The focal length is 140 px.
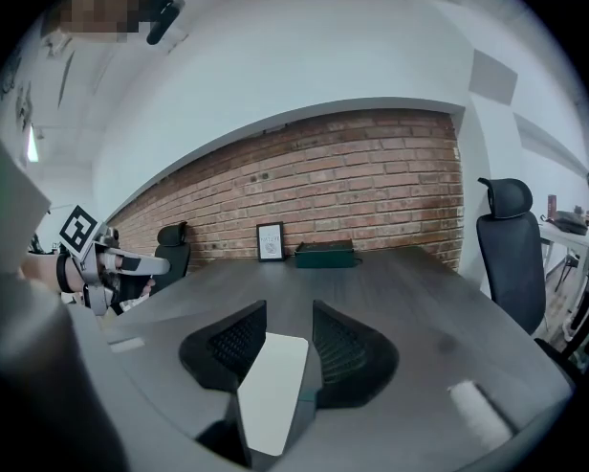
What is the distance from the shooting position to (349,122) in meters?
0.546

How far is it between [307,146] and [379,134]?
349 millimetres

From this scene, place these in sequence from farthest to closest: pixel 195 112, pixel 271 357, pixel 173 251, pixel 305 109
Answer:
pixel 173 251
pixel 195 112
pixel 305 109
pixel 271 357

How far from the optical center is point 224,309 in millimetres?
395

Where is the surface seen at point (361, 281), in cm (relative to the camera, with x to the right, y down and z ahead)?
(22.2, 15.2, 44.2)

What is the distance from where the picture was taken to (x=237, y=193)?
2.487ft

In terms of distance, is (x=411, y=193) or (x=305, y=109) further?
(x=411, y=193)

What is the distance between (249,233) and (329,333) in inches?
30.55

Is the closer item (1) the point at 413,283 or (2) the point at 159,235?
(1) the point at 413,283

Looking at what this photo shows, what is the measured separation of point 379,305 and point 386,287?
3.47 inches

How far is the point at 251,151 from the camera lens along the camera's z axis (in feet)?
2.237

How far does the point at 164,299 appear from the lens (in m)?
0.448

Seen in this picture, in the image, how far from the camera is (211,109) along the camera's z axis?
52.5 centimetres

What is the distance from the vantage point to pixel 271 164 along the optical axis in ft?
2.225

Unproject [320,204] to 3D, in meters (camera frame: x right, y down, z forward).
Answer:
(0.127, -0.152, 0.677)

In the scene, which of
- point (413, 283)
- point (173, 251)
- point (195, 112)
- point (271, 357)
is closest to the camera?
point (271, 357)

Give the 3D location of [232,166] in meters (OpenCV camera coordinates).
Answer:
(-0.349, -0.396, 0.724)

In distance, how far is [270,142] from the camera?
25.58 inches

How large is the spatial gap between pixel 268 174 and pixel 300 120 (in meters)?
0.323

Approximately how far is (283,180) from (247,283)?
510 mm

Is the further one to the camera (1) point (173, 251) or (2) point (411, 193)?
(1) point (173, 251)

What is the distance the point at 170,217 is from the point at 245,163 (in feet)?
2.684

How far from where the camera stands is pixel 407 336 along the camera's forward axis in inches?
8.50
